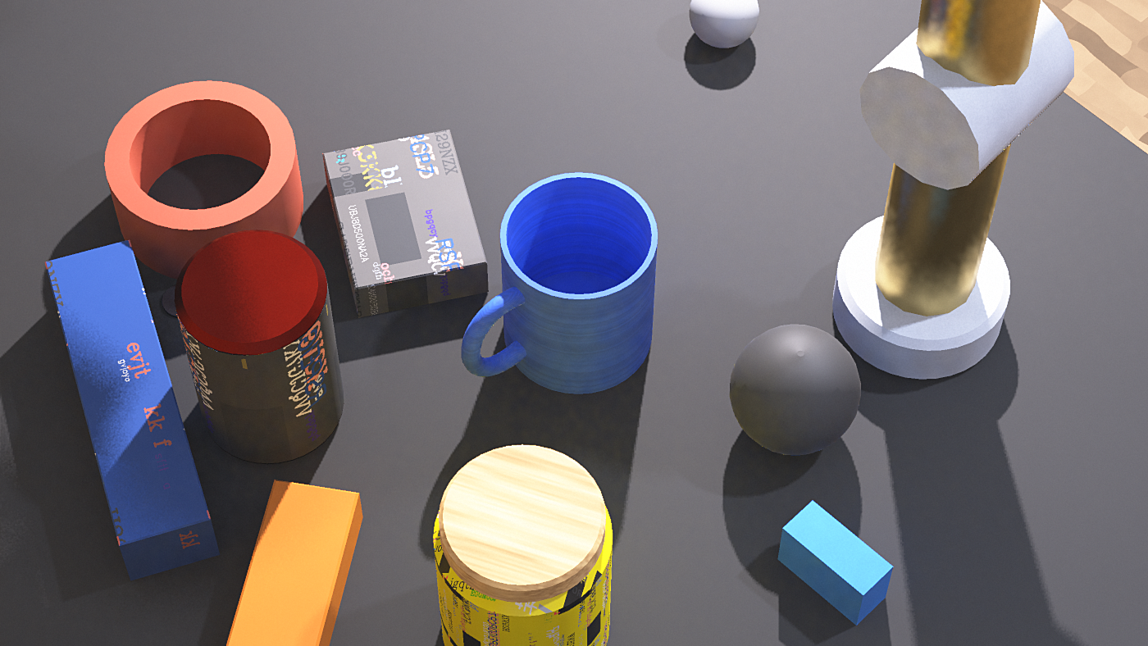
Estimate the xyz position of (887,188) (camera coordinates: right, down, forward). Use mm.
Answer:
(176, -75, 1284)

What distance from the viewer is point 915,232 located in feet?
3.742

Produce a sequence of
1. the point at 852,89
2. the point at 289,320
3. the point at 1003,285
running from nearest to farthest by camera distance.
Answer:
the point at 289,320, the point at 1003,285, the point at 852,89

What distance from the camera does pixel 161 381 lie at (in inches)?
45.89

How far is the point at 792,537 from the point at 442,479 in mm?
184

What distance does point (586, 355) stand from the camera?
1.177 m

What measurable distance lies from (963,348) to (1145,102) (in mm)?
1388

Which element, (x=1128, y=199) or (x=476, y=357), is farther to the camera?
(x=1128, y=199)

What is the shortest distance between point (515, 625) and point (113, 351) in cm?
28.0

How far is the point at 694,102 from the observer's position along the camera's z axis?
1.319 metres

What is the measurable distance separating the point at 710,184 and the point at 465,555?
34.3cm

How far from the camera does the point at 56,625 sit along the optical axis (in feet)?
3.706

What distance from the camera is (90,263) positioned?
3.961 ft

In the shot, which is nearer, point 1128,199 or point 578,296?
point 578,296

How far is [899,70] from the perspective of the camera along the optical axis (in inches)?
41.18

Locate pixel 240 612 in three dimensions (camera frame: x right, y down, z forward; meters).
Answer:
(-0.160, 0.139, 1.103)

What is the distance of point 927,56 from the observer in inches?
41.14
